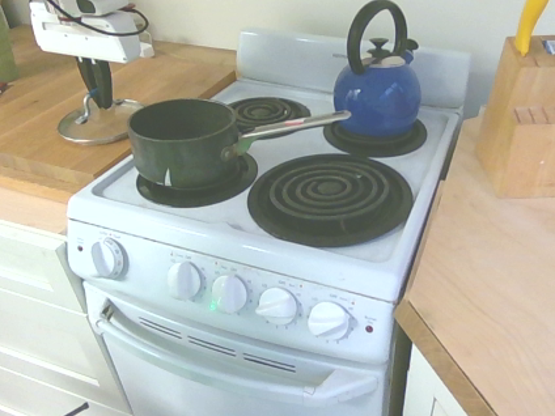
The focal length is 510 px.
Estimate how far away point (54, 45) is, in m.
0.856
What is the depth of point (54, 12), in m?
0.781
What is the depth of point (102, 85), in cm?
87.5
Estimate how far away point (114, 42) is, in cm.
79.7
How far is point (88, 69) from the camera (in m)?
0.866
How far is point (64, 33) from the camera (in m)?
0.832
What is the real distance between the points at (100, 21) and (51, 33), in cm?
13.0
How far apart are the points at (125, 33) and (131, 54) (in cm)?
3.3
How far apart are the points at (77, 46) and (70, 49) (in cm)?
2.1
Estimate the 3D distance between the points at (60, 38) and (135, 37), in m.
0.137
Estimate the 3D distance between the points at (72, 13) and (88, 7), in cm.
3.5
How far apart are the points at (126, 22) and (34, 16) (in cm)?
17.5
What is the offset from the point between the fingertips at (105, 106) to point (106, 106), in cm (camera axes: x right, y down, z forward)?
0.7, 0.2, -1.1
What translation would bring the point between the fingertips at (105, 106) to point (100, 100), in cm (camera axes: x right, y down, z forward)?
-0.1, -0.8, -1.9
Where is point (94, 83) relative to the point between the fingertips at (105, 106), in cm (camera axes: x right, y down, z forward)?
-0.2, -3.5, -3.7
